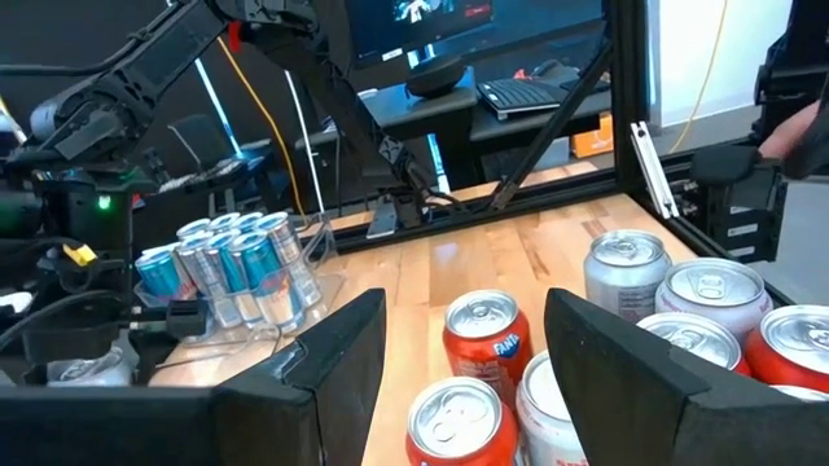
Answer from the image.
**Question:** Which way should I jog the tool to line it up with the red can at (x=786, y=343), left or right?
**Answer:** right

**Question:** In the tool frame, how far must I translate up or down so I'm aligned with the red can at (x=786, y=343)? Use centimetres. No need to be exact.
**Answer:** down 7

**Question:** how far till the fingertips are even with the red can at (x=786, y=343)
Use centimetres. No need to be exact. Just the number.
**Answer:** 9

